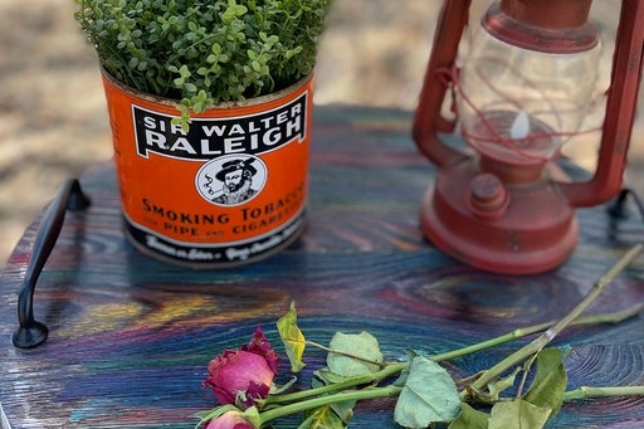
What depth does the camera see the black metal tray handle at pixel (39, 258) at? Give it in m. Around 0.764 m
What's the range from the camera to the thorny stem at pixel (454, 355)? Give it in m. Around 0.736 m
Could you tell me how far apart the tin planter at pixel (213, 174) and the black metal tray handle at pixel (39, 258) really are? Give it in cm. Around 11.6 cm
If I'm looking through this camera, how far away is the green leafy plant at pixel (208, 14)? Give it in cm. Around 72.4 cm
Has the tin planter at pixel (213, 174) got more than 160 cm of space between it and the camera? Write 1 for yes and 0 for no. 0
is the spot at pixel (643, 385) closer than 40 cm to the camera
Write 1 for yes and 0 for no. 0
